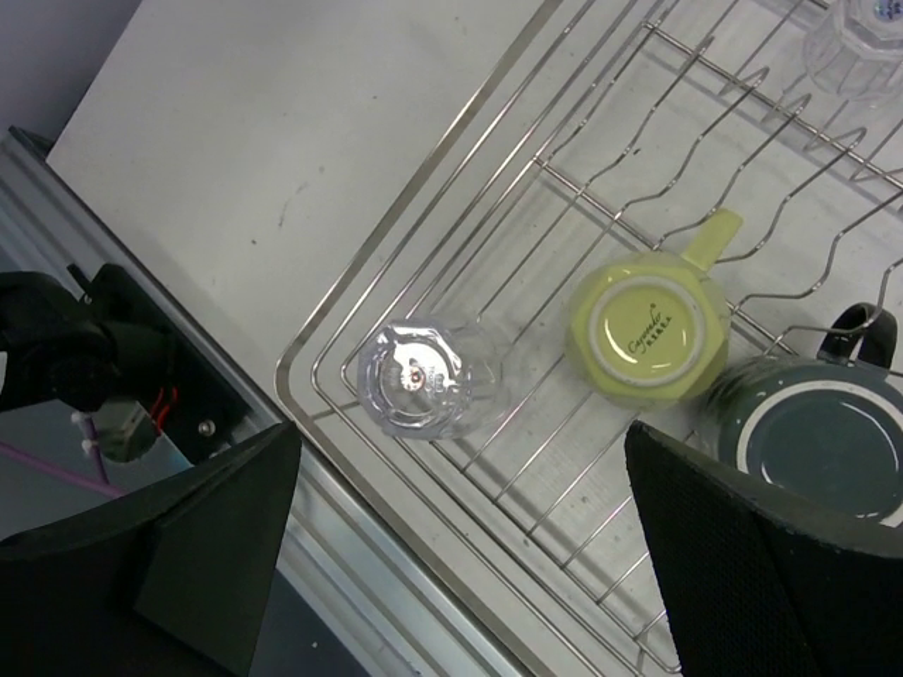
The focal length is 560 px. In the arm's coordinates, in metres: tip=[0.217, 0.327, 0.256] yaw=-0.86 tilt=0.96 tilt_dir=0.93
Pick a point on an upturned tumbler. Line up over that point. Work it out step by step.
Upturned tumbler: at (422, 377)
Where the gripper would land: (567, 391)
Offset right in the picture ≈ -0.062 m
Offset up in the picture ≈ 0.009 m
Picture right, in the arm's axes = (cos(yaw), sin(yaw)) = (cos(-0.86), sin(-0.86)) = (0.652, -0.758)
Picture up, in the arm's axes = (-sin(yaw), cos(yaw)) = (0.758, 0.652)
Move = offset right × picture right + offset up × picture up = -0.062 × (0.652, -0.758) + 0.009 × (0.758, 0.652) = (-0.034, 0.053) m
Goal = tip + move = (0.217, 0.327) + (-0.034, 0.053) = (0.183, 0.380) m
Distance to move = √((-0.034)² + 0.053²) = 0.063 m
Lined up already (within 0.02 m)? 0.063 ≥ 0.02, so no
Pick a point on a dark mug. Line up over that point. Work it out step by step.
Dark mug: at (811, 443)
Where the gripper would land: (567, 391)
Offset right in the picture ≈ 0.118 m
Offset up in the picture ≈ -0.019 m
Picture right, in the arm's axes = (cos(yaw), sin(yaw)) = (cos(-0.86), sin(-0.86)) = (0.652, -0.758)
Picture up, in the arm's axes = (-sin(yaw), cos(yaw)) = (0.758, 0.652)
Move = offset right × picture right + offset up × picture up = 0.118 × (0.652, -0.758) + (-0.019) × (0.758, 0.652) = (0.063, -0.102) m
Goal = tip + move = (0.217, 0.327) + (0.063, -0.102) = (0.280, 0.225) m
Distance to move = √(0.063² + (-0.102)²) = 0.120 m
Lined up already (within 0.02 m)? 0.120 ≥ 0.02, so no
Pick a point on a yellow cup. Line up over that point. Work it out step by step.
Yellow cup: at (645, 327)
Where the gripper would land: (567, 391)
Offset right in the picture ≈ 0.050 m
Offset up in the picture ≈ 0.031 m
Picture right, in the arm's axes = (cos(yaw), sin(yaw)) = (cos(-0.86), sin(-0.86)) = (0.652, -0.758)
Picture up, in the arm's axes = (-sin(yaw), cos(yaw)) = (0.758, 0.652)
Move = offset right × picture right + offset up × picture up = 0.050 × (0.652, -0.758) + 0.031 × (0.758, 0.652) = (0.056, -0.018) m
Goal = tip + move = (0.217, 0.327) + (0.056, -0.018) = (0.273, 0.309) m
Distance to move = √(0.056² + (-0.018)²) = 0.059 m
Lined up already (within 0.02 m)? 0.059 ≥ 0.02, so no
